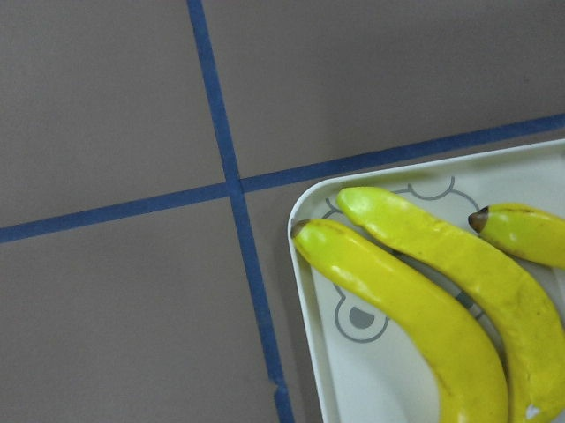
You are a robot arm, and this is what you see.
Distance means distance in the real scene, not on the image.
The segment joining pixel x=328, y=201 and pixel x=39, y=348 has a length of 217 mm.
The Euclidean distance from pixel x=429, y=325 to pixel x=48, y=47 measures 302 mm.
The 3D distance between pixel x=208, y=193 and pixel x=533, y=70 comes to 233 mm.
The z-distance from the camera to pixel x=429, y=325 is 235 mm.
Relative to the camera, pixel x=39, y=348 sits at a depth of 273 mm.
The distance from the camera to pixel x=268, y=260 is 273 mm.
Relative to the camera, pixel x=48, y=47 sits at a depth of 274 mm.
